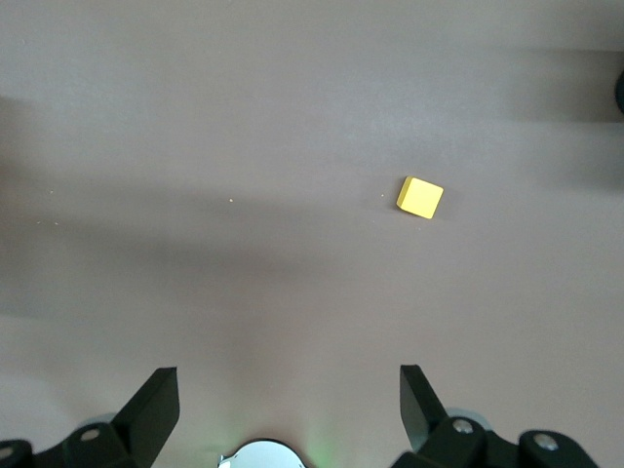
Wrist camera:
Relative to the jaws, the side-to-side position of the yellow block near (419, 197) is seven inches to the right.
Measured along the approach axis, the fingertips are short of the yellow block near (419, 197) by sixteen inches.
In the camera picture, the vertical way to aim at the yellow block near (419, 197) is up.
